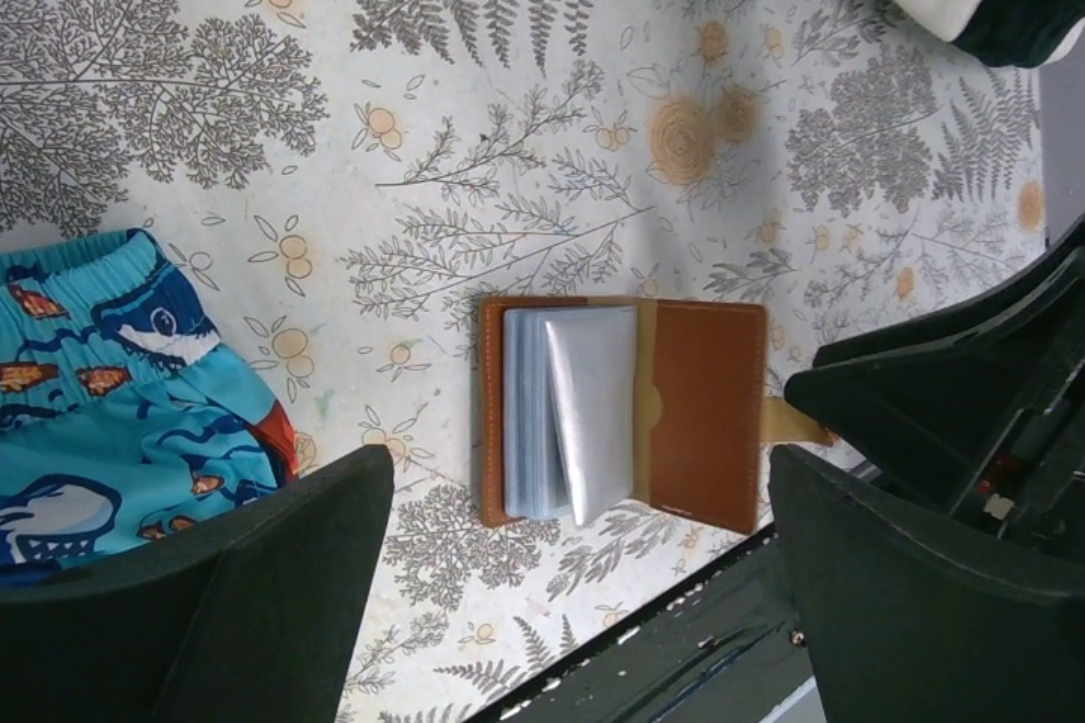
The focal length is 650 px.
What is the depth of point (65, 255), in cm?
20.6
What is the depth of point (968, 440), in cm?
23.0
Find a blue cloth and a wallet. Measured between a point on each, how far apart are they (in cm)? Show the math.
Blue cloth: pixel (112, 407), depth ~ 20.2 cm
Wallet: pixel (639, 420), depth ~ 31.3 cm
Difference in the image plane ~ 17.5 cm
Depth difference = 31.3 - 20.2 = 11.1 cm
Distance = sqrt(difference in the image plane**2 + depth difference**2) = sqrt(17.5**2 + 11.1**2) = 20.7 cm
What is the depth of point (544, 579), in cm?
32.4
